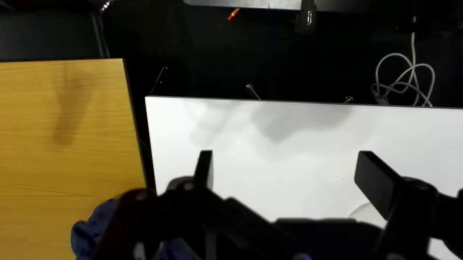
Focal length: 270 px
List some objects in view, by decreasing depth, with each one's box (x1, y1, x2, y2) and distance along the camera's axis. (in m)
1. white cable: [371, 32, 435, 107]; 1.206 m
2. dark blue cloth: [71, 199, 194, 260]; 0.719 m

